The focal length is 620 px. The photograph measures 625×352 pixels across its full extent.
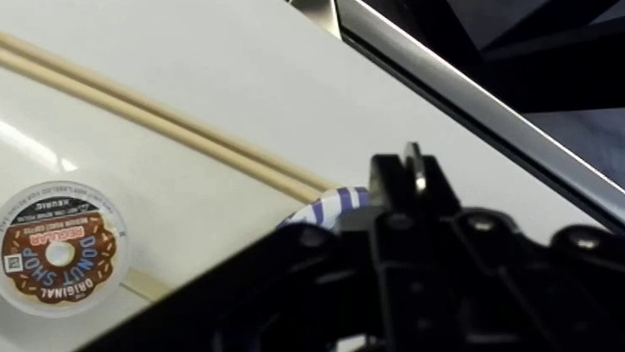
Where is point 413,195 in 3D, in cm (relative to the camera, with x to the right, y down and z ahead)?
(2.3, 0.4, 14.6)

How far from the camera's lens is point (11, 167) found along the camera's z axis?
0.849 feet

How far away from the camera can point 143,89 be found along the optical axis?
271 millimetres

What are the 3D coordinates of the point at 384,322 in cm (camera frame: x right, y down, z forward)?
(1.0, 2.1, 9.3)

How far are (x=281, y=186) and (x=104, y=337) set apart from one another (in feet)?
0.639

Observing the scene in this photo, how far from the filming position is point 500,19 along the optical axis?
1.216 m

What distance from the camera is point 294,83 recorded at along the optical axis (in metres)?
0.289

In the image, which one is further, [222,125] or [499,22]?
[499,22]

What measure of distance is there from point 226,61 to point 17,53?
3.50 inches

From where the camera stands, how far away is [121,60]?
268 millimetres

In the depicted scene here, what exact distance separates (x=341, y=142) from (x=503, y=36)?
3.011 feet

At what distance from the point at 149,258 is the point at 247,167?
0.192 feet

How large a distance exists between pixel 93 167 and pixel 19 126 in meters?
0.035

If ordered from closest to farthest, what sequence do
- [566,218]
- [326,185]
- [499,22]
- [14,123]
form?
[14,123]
[326,185]
[566,218]
[499,22]

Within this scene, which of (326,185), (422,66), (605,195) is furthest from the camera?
(605,195)

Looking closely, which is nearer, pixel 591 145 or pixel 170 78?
pixel 170 78

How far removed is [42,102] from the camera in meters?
0.261

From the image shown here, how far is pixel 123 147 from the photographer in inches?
10.64

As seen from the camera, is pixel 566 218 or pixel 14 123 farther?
pixel 566 218

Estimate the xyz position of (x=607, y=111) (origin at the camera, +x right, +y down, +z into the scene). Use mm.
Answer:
(591, -131, 1270)

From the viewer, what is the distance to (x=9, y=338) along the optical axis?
10.30 inches

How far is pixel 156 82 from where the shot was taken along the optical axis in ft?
0.894
